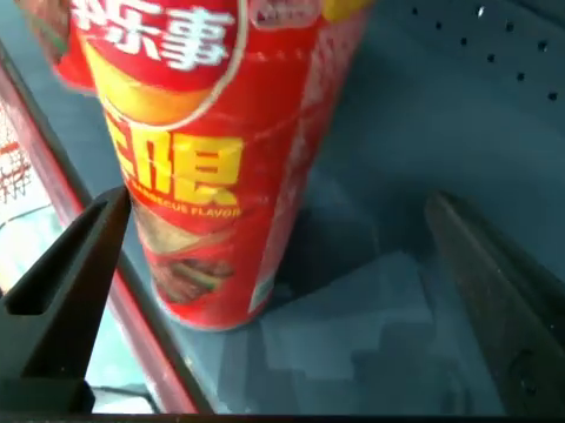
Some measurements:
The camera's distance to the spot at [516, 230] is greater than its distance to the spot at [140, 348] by 4.9 centimeters.
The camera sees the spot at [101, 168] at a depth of 26.1 centimeters.
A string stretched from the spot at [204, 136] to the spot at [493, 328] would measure 8.0 centimeters.
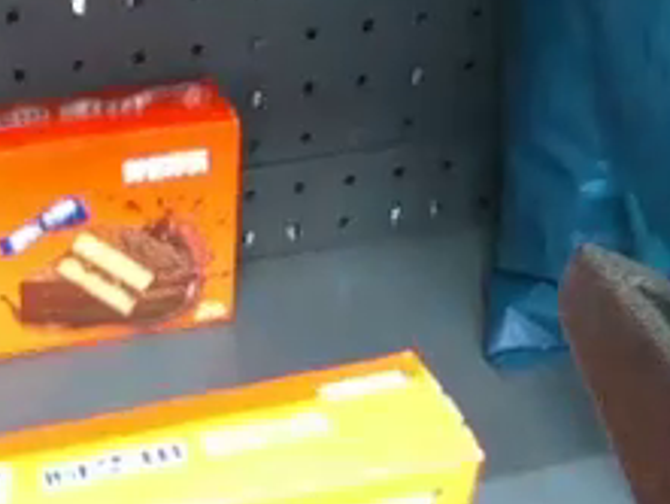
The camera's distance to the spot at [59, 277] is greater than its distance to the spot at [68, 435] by 18.4 centimeters.
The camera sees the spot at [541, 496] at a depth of 39.3 centimeters.
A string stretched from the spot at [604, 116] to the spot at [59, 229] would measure 22.4 centimeters.
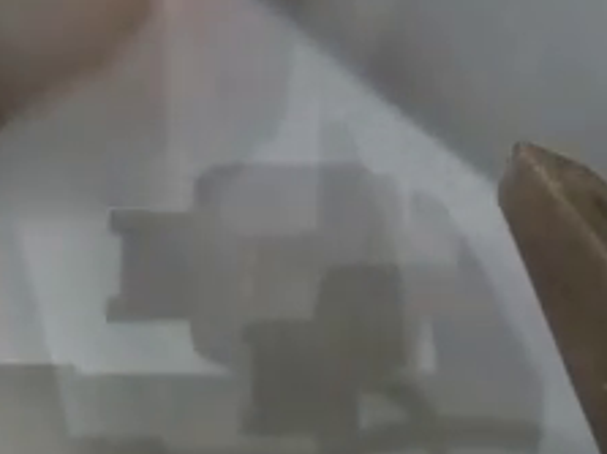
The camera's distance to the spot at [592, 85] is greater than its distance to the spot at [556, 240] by 14.7 centimeters.
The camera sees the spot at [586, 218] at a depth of 11.2 centimeters.
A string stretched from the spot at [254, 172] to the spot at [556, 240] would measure 11.3 centimeters.
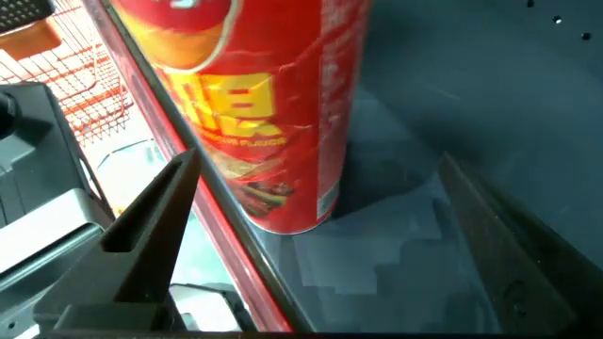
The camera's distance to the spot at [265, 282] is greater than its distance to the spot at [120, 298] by 11.3 centimeters.
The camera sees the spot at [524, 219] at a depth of 8.2 centimeters.
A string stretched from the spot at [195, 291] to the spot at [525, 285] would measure 90.9 centimeters.
